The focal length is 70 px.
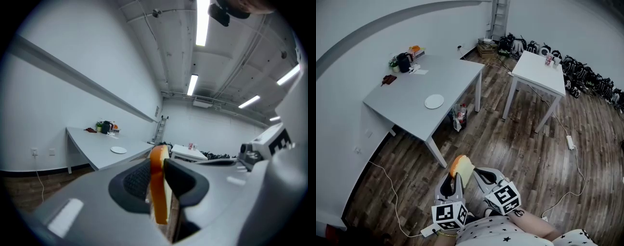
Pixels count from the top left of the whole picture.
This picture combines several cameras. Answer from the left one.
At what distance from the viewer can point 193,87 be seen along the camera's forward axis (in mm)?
2285

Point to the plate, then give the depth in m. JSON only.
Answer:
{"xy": [118, 151], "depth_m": 0.593}

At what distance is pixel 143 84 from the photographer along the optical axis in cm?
201.3

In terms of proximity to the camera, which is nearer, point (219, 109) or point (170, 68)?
point (170, 68)

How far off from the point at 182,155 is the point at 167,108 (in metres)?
3.510

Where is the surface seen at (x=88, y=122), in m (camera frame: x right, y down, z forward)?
(-1.082, -0.003, 0.938)

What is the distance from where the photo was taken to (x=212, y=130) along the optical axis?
341.7 cm

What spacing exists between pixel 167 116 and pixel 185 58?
9.637ft

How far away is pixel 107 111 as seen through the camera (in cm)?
128.1

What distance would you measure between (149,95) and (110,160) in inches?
95.63

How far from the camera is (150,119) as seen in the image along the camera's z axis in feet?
11.003

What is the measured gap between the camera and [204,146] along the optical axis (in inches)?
134.41

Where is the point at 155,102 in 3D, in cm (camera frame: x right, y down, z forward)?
(3.7, -92.5, 320.7)

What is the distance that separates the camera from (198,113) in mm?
3750

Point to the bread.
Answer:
(158, 187)

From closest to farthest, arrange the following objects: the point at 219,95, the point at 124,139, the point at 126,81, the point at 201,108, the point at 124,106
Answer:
the point at 124,139 < the point at 126,81 < the point at 124,106 < the point at 219,95 < the point at 201,108

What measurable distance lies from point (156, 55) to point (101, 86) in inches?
73.41

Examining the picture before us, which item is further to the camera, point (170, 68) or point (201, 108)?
point (201, 108)

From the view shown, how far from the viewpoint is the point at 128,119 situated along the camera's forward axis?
6.371 feet
